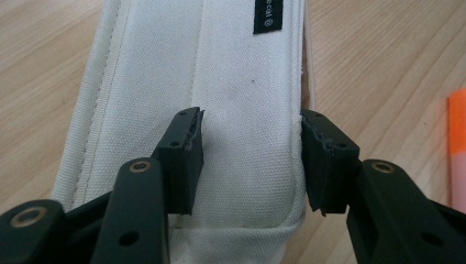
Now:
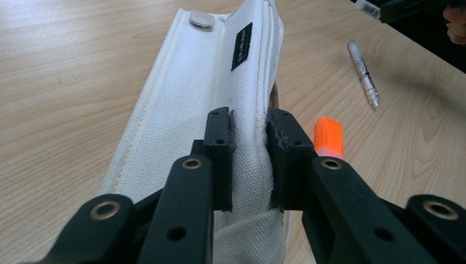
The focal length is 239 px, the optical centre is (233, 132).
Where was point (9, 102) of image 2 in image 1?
[12, 148]
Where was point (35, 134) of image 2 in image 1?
[52, 192]
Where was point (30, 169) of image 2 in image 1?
hidden
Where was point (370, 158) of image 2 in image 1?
out of view
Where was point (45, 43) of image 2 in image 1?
[32, 39]
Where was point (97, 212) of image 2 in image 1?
on the gripper
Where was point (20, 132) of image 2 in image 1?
[34, 192]
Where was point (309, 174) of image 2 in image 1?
on the gripper
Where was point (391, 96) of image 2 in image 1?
out of view
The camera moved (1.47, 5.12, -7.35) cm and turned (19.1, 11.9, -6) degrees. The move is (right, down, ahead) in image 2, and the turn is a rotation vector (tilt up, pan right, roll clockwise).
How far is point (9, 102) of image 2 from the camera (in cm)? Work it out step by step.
In image 1: (12, 148)
Lens distortion: small
With the camera's turn undone = (12, 148) rotated by (-19.1, -11.9, 6) degrees = (-135, 214)
Shift in x = -135 - 9 = -144 px
Pixels from centre = -135 - 233 = -368 px
Depth = (focal length * move right - pixels from centre * move ahead) / shift = (239 * 1.47 - (-368) * (-7.35)) / (-144) = (351.33 - 2704.8) / (-144) = -2353.47 / (-144) = 16.3 cm
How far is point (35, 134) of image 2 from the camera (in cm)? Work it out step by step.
In image 1: (52, 192)
Lens distortion: small
With the camera's turn undone = (52, 192) rotated by (-19.1, -11.9, 6) degrees = (-99, 284)
Shift in y = 284 - 134 = 150 px
Pixels from centre = 284 - 132 = 152 px
Depth = (focal length * move down - pixels from centre * move ahead) / shift = (239 * 5.12 - 152 * (-7.35)) / 150 = (1223.68 - (-1117.2)) / 150 = 2340.88 / 150 = 15.6 cm
